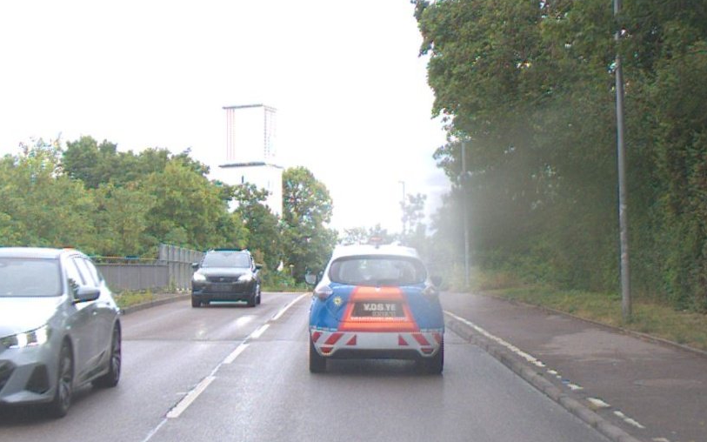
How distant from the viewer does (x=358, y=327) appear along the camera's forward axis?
1667 cm

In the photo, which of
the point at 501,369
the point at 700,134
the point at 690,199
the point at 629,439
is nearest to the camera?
the point at 629,439

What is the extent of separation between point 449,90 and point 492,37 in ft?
8.91

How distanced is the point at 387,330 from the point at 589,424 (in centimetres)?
434

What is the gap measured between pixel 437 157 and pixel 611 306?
38.9 meters

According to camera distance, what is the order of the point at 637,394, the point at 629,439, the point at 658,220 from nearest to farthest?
the point at 629,439, the point at 637,394, the point at 658,220

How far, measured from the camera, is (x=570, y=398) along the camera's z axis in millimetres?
14187

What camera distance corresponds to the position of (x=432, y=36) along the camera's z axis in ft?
142

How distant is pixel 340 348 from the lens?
16.6 metres

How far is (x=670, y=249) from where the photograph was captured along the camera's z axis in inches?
1102

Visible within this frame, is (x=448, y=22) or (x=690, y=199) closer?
(x=690, y=199)

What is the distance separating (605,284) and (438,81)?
7.66 m

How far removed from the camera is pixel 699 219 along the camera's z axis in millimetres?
25538

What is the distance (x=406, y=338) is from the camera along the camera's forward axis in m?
16.6

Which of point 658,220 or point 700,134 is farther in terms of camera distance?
point 658,220

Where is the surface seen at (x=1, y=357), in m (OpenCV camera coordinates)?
(-3.25, 1.20, 13.00)

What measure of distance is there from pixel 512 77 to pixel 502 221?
27372mm

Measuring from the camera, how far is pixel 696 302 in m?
25.9

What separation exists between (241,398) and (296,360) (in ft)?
16.4

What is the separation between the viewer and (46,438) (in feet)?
37.2

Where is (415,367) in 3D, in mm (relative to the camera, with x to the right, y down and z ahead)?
(737, 1652, 16605)

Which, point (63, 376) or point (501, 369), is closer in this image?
point (63, 376)

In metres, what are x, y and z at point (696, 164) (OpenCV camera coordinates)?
(5.94, -0.93, 24.21)
